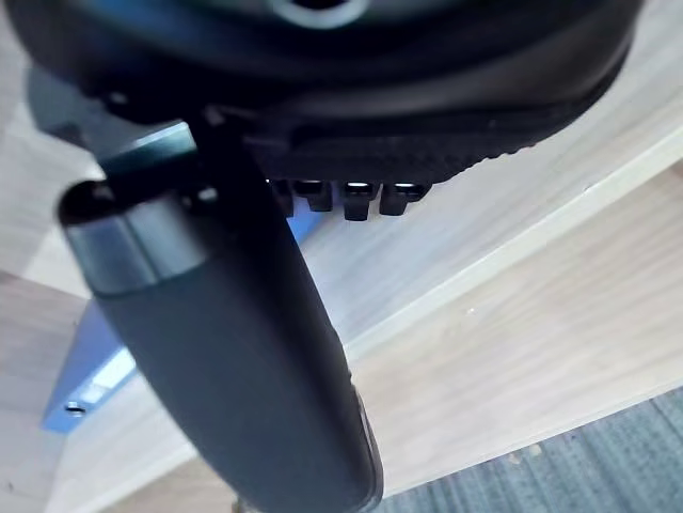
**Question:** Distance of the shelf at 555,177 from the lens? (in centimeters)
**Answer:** Maybe 13.9 cm.

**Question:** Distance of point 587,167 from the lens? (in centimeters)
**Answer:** Maybe 13.1 cm.

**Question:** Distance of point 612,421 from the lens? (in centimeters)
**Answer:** Maybe 42.5 cm.

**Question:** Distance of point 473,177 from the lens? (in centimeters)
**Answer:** Maybe 16.8 cm.

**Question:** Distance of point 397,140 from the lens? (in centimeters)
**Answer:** Maybe 6.4 cm.

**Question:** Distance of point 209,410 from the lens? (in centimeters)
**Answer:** Maybe 6.2 cm.

